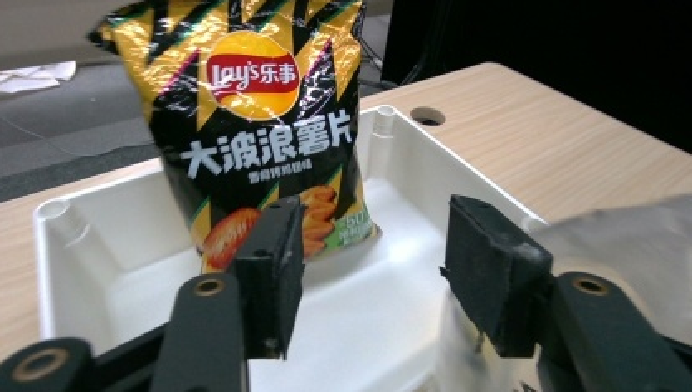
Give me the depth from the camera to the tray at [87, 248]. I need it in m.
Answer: Approximately 0.251 m.
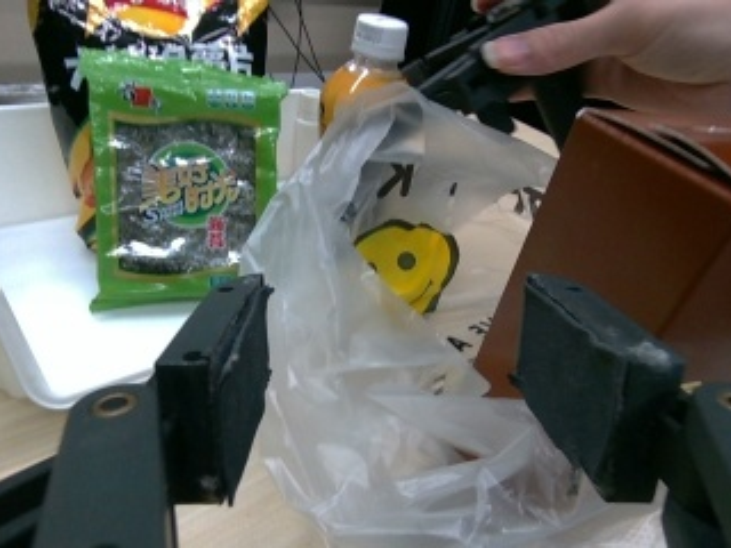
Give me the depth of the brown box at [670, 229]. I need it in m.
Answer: Approximately 0.104 m.
